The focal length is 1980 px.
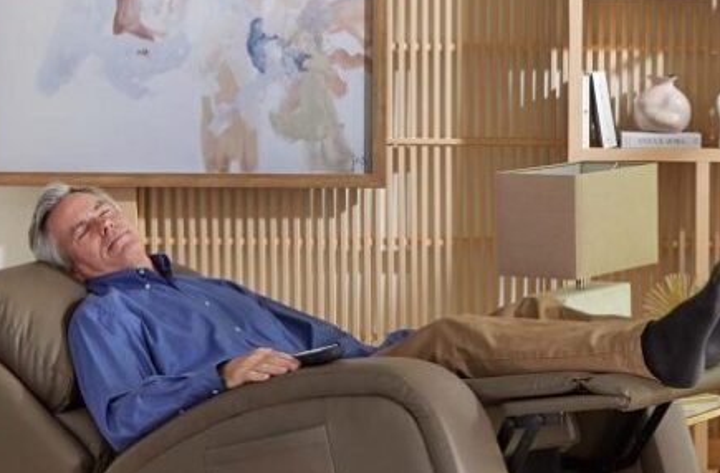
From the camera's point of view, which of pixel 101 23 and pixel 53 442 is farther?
pixel 101 23

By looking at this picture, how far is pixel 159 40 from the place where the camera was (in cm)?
621

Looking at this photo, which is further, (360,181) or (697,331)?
(360,181)

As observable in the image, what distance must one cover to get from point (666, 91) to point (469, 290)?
2.97ft

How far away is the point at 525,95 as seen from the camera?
20.7ft

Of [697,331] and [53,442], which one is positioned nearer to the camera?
[697,331]

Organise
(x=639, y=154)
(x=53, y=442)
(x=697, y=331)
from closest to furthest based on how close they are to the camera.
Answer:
(x=697, y=331) < (x=53, y=442) < (x=639, y=154)

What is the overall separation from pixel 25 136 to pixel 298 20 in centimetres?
92

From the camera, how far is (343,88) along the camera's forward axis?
20.3 ft

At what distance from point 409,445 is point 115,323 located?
79cm

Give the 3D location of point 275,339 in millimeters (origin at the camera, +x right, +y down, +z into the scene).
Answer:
(-181, 222, 4261)

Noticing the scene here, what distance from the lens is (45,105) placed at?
6.24 meters

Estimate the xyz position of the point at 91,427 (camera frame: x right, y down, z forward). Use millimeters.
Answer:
(-504, 360, 3752)

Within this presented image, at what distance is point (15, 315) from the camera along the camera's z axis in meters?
3.74

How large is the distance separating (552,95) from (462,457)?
3222 mm

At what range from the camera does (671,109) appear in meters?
6.06

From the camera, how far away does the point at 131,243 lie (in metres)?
4.09

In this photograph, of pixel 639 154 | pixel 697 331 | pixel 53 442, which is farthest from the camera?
pixel 639 154

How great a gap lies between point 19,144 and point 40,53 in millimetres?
291

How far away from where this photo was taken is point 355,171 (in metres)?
6.22

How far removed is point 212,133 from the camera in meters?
6.21

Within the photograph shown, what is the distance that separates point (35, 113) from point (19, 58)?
176mm

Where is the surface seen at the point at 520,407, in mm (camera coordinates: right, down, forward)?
(268, 287, 3301)
